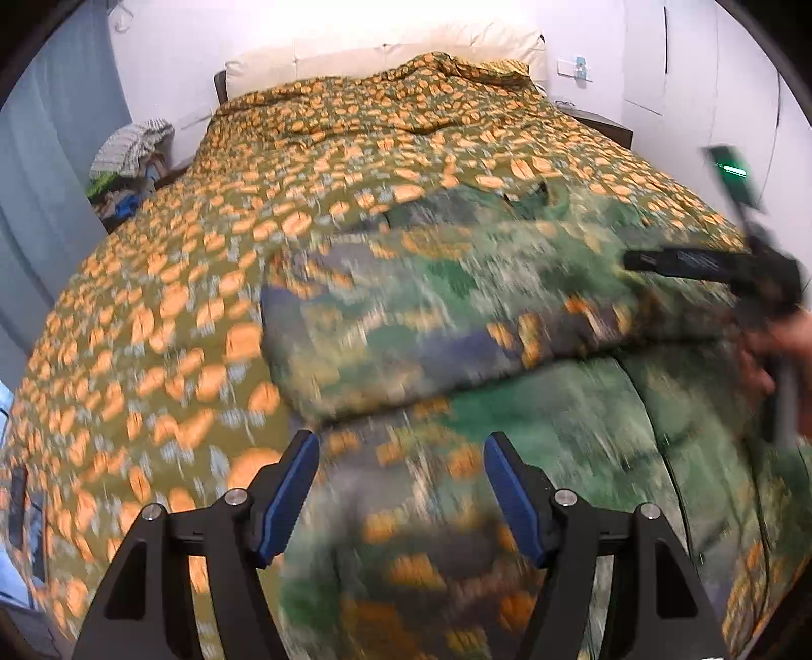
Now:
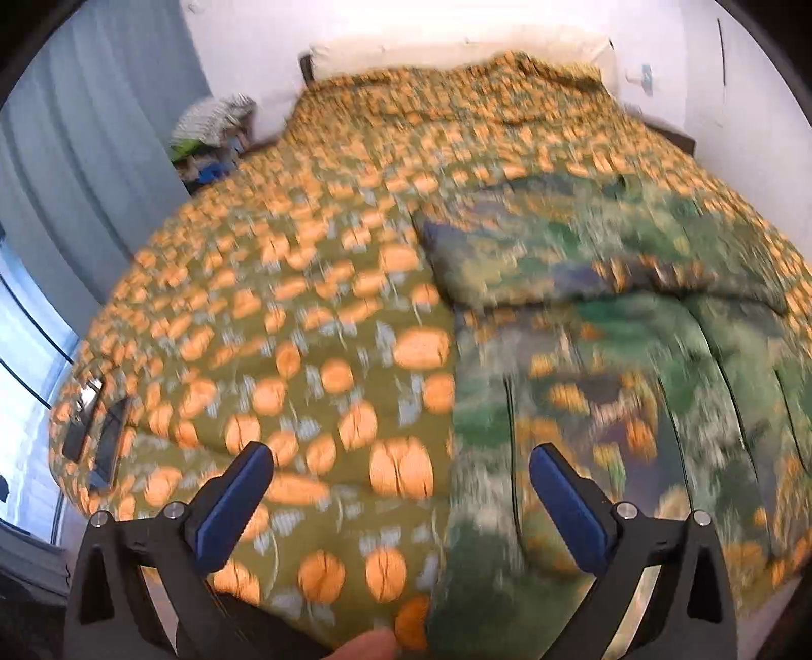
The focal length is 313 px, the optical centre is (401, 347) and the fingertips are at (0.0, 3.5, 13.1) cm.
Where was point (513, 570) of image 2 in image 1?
out of view
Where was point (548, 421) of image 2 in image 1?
[384, 606]
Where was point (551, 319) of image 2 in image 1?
[410, 438]
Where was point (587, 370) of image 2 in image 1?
[448, 531]
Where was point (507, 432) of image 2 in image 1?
[333, 617]
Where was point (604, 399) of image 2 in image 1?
[470, 572]
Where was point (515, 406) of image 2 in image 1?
[342, 587]
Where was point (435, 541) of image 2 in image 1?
out of view
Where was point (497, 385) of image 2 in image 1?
[322, 555]
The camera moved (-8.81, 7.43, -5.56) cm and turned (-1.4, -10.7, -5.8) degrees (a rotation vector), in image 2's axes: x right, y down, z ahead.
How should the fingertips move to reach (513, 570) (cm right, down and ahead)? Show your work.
Match in image 1: out of view, so can't triangulate
Estimated depth ≈ 11.7 cm
Right of the camera ≈ 5.5 cm
Down from the camera ≈ 10.9 cm
From the fingertips = (right, down, depth) - fingertips = (5.5, 10.9, 11.7) - (0.0, 3.5, 13.1) = (5.5, 7.4, -1.4) cm
Between the fingers? no
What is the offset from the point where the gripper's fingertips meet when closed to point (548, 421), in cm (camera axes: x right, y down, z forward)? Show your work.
Match in image 1: (384, 606)
Lens distortion: too large to triangulate
Estimated depth ≈ 17.0 cm
Right of the camera ≈ 8.9 cm
Down from the camera ≈ 4.5 cm
From the fingertips = (right, down, depth) - fingertips = (8.9, 4.5, 17.0) - (0.0, 3.5, 13.1) = (8.9, 1.0, 3.9) cm
Between the fingers? no
